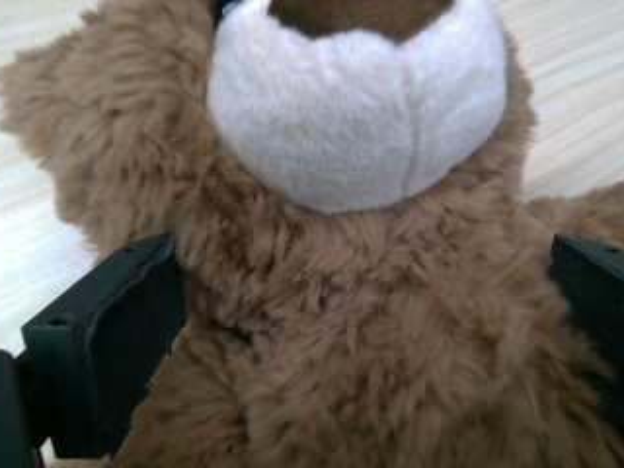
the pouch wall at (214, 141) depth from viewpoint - pouch wall not found
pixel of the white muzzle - (359, 117)
